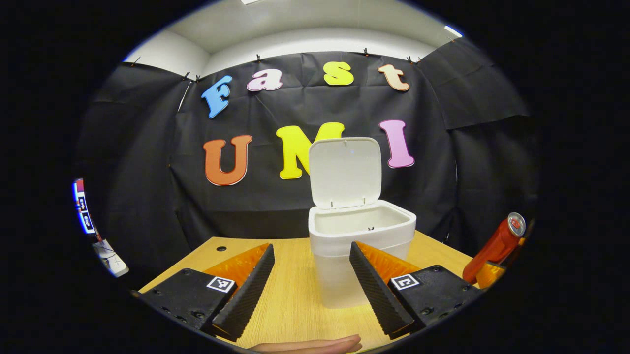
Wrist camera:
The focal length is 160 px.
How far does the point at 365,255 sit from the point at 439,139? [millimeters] 871mm
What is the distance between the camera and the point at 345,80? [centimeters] 73.4cm
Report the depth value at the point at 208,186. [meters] 0.665m
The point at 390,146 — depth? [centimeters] 72.2cm
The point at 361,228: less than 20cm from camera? No
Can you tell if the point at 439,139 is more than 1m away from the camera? No
